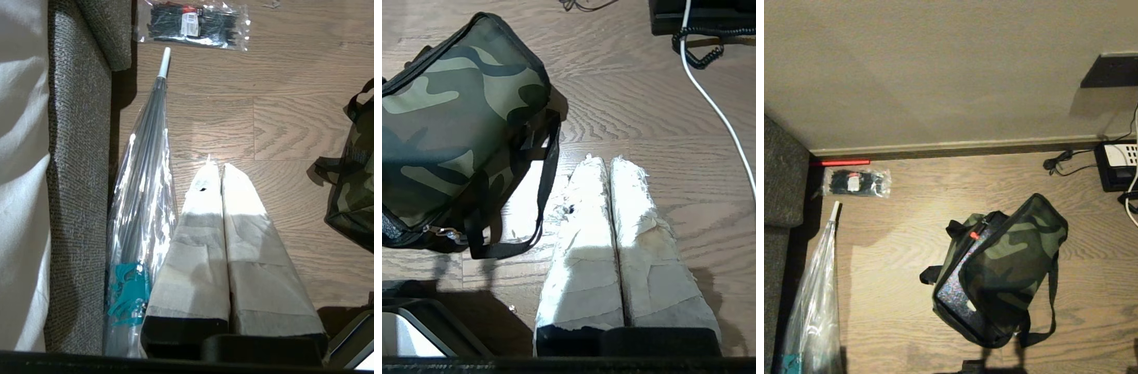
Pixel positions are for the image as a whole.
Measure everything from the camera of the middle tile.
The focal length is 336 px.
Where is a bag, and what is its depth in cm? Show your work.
Pixel: (441, 125)
Opposite edges: (415, 248), (454, 33)
Size in pixels = √((454 - 415)² + (248 - 33)²) = 219 px
Physical size ≈ 32.7 cm
Distance = focal length · physical size / size in pixels = 336 · 32.7 / 219 = 50.2 cm
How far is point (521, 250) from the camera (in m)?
0.610
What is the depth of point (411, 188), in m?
0.476
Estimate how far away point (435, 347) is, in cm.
36.3
